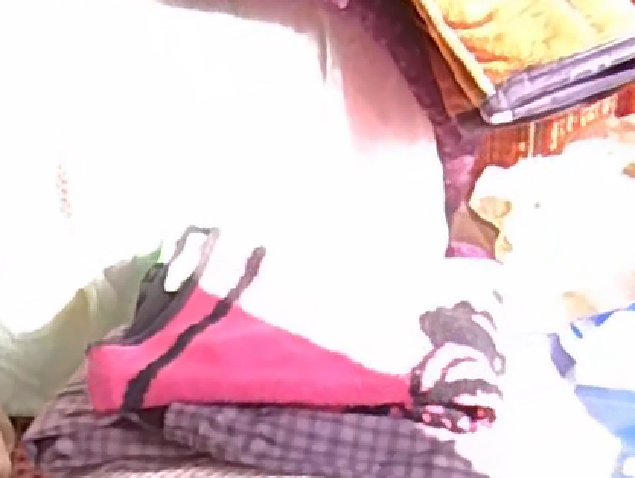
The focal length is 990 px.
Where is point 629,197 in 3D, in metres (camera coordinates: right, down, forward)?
(0.689, -0.093, 2.196)

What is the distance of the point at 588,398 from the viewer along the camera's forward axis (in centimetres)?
131.1

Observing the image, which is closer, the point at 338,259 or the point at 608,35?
the point at 608,35

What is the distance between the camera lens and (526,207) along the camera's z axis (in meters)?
2.298

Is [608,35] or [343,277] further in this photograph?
[343,277]

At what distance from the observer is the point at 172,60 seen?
31.93 inches

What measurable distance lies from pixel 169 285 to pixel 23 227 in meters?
0.219

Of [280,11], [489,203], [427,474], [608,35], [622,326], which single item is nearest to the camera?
[427,474]

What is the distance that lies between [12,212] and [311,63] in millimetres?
293

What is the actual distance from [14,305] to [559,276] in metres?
1.531

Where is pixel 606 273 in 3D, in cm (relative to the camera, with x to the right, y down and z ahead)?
(62.5, 7.3, 215.4)

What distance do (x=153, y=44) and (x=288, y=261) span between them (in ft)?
0.707

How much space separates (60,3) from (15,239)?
21.1 cm

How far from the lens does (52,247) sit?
85.5 centimetres

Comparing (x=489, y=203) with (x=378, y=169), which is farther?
(x=489, y=203)

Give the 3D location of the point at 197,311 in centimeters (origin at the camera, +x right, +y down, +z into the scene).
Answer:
(-8.3, 5.0, 67.9)

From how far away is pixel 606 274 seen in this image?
7.066ft

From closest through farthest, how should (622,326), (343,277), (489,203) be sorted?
1. (343,277)
2. (622,326)
3. (489,203)

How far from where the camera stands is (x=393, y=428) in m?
0.610

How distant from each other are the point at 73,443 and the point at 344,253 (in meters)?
0.305

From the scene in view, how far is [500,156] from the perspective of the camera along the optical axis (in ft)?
9.361

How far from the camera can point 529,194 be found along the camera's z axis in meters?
2.290

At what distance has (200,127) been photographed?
825 mm
